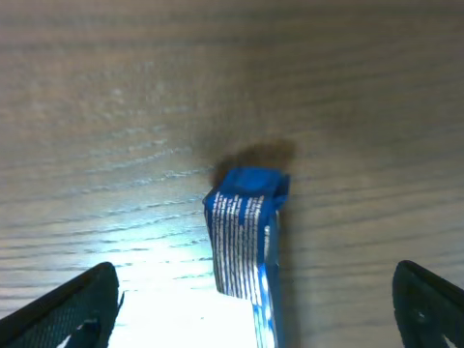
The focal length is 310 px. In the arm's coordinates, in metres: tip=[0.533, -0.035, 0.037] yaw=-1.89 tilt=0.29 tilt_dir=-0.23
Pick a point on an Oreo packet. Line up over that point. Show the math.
Oreo packet: pixel (245, 202)
Where the gripper would land: (252, 264)
Offset right in the image ≈ -0.003 m
Offset up in the image ≈ 0.021 m
Image right, in the arm's axes = (cos(yaw), sin(yaw)) = (cos(-1.89), sin(-1.89)) = (-0.314, -0.949)
Image up, in the arm's axes = (-sin(yaw), cos(yaw)) = (0.949, -0.314)
Move = offset right × image right + offset up × image up = -0.003 × (-0.314, -0.949) + 0.021 × (0.949, -0.314) = (0.021, -0.004) m
Goal = tip + move = (0.533, -0.035) + (0.021, -0.004) = (0.554, -0.039) m
Length of the move = √(0.021² + (-0.004)²) = 0.021 m
Lined up already (within 0.02 m)? 0.021 ≥ 0.02, so no
